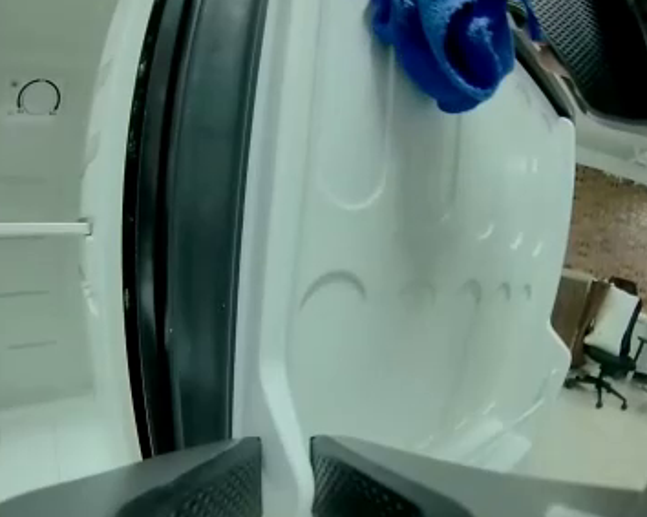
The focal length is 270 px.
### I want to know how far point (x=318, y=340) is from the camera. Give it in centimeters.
13.3

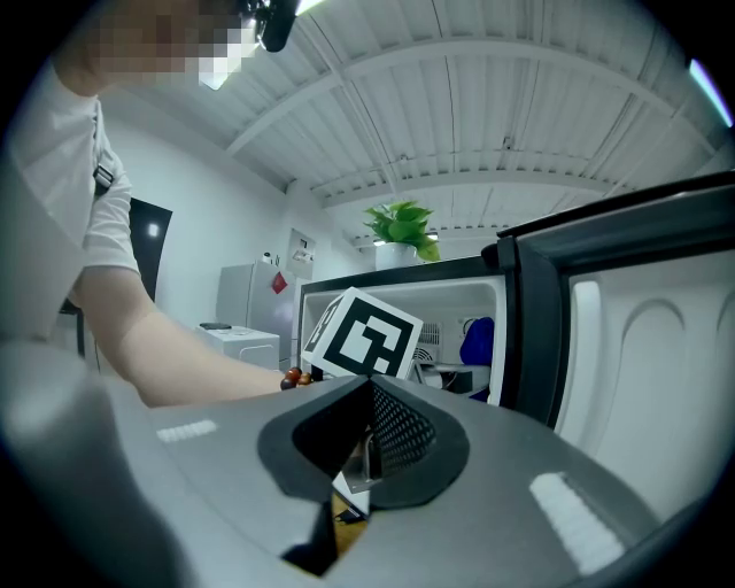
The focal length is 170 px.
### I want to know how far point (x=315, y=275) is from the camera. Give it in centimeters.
253.8

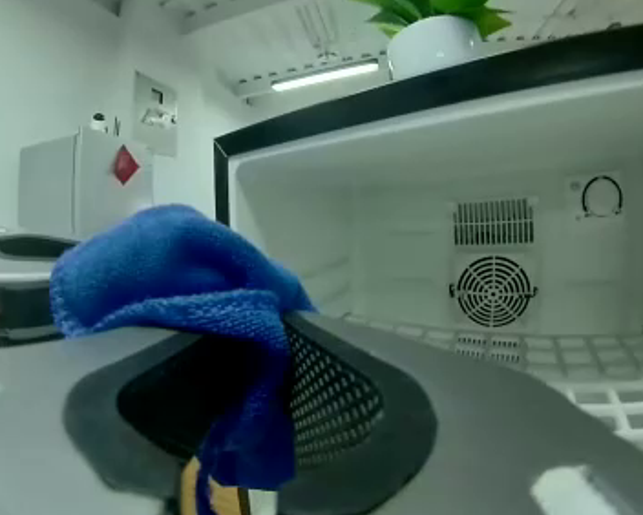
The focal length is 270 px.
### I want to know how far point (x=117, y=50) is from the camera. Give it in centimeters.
126.5

